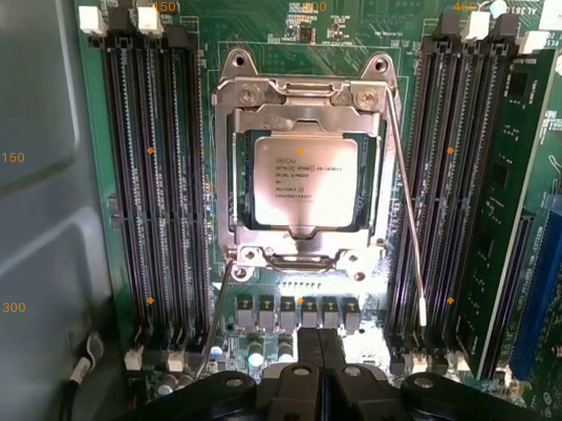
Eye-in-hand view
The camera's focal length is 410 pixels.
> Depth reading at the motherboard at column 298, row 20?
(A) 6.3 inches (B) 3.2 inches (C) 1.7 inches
(A) 6.3 inches
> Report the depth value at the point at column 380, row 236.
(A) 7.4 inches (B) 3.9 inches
(A) 7.4 inches
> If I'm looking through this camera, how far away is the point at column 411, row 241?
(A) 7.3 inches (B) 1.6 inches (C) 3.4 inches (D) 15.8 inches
(A) 7.3 inches
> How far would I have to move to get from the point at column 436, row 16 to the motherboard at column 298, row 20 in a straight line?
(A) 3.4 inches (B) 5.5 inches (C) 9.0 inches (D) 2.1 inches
(D) 2.1 inches
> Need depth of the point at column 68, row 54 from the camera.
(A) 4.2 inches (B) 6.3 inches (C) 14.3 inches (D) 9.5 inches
(B) 6.3 inches
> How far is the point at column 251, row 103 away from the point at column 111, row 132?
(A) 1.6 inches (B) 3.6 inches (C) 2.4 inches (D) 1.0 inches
(C) 2.4 inches
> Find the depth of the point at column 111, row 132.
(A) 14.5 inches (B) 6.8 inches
(B) 6.8 inches
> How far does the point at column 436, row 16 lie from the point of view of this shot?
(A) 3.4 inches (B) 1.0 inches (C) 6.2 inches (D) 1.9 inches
(C) 6.2 inches
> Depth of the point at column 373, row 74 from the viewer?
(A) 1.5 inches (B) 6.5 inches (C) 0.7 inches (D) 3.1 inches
(B) 6.5 inches
